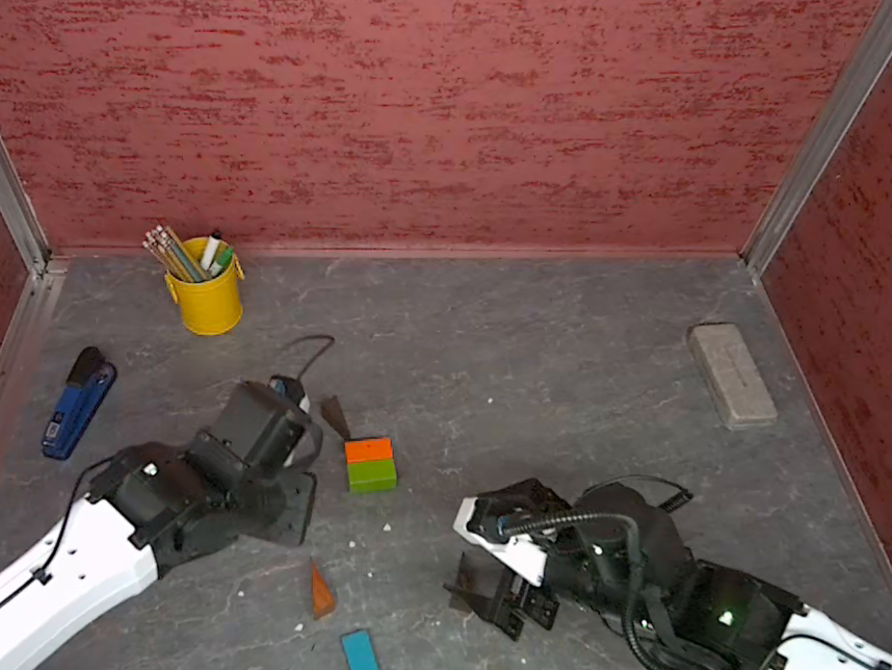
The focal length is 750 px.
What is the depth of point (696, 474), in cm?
99.1
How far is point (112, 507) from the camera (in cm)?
50.4
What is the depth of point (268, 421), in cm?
57.1
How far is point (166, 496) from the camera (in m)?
0.512
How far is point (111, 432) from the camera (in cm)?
102.4
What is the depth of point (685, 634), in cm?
56.4
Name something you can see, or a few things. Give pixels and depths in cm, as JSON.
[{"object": "orange brown triangle block", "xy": [324, 599], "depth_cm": 85.1}, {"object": "yellow pencil cup", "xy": [211, 305], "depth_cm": 109.9}, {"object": "teal long block", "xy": [361, 651], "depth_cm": 83.4}]
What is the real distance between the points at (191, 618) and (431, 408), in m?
0.410
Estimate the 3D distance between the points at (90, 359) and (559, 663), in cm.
71.2
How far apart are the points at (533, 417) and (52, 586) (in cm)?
72.2
